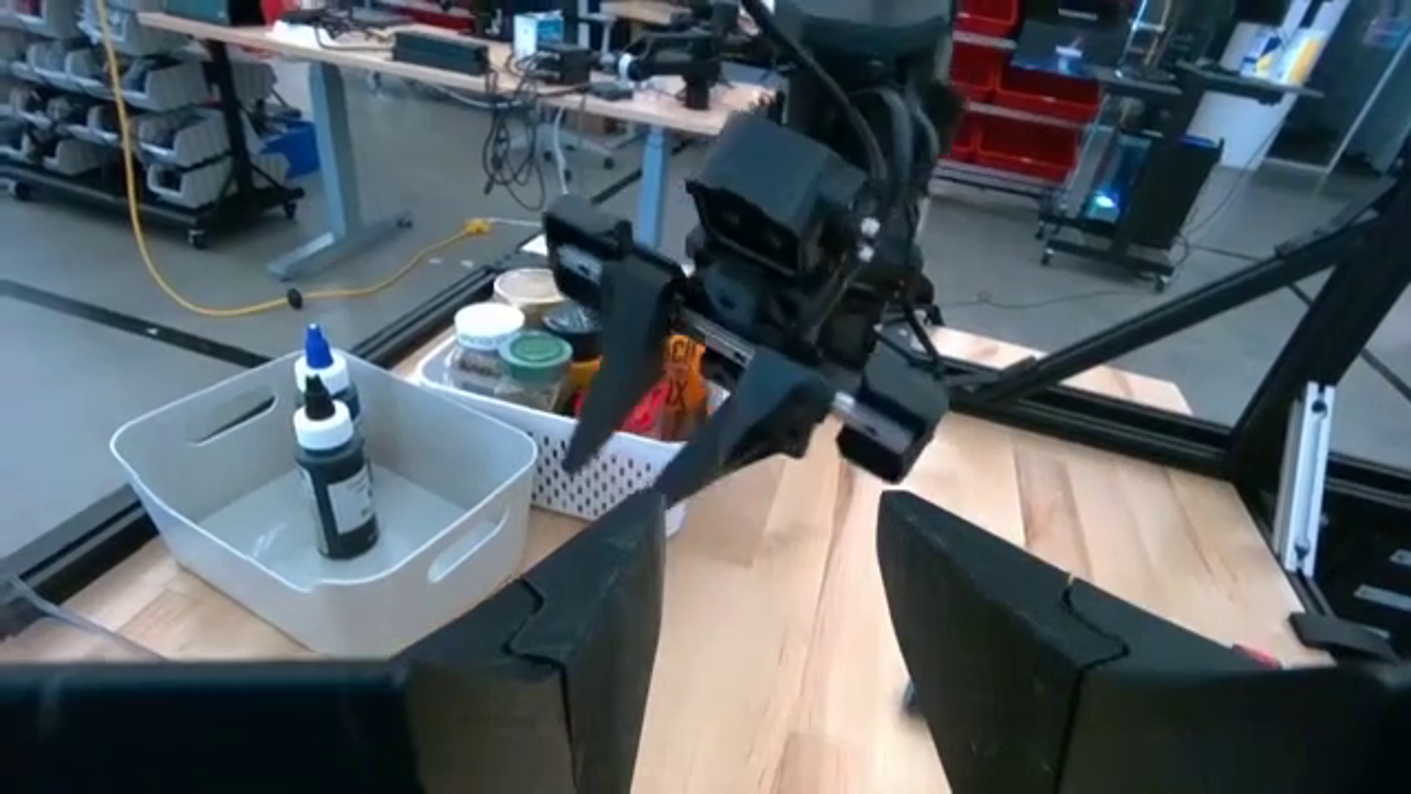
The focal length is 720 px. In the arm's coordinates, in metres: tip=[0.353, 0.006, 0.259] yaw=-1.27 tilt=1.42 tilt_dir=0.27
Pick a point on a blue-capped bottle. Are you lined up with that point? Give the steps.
Blue-capped bottle: pixel (320, 362)
Going straight down, the gripper lands: below the picture
Error right in the picture ≈ -0.217 m
Error up in the picture ≈ 0.284 m
Picture right, in the arm's axes = (cos(yaw), sin(yaw)) = (cos(-1.27), sin(-1.27)) = (0.296, -0.955)
Picture up, in the arm's axes = (-sin(yaw), cos(yaw)) = (0.955, 0.296)
Move = error right × picture right + error up × picture up = -0.217 × (0.296, -0.955) + 0.284 × (0.955, 0.296) = (0.207, 0.291) m
New position = tip + move = (0.353, 0.006) + (0.207, 0.291) = (0.560, 0.297) m
Length of the move = √(0.207² + 0.291²) = 0.357 m
Lined up (within 0.02 m)? 0.357 ≥ 0.02, so no
